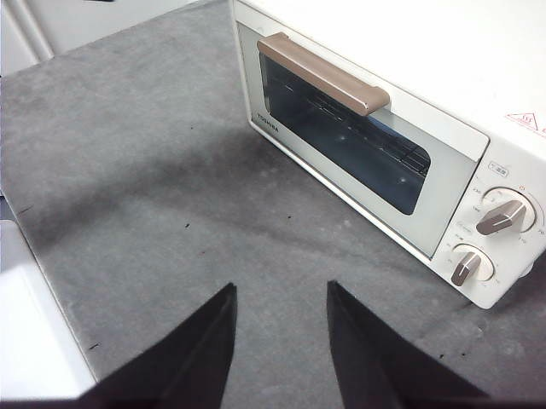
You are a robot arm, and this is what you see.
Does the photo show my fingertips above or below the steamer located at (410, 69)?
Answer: below
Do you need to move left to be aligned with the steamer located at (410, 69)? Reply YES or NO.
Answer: NO
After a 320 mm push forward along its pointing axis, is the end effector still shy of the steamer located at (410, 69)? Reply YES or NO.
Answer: NO
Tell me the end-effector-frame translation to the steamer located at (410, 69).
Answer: right by 98 mm, up by 61 mm, forward by 202 mm
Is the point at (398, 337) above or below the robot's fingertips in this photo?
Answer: below
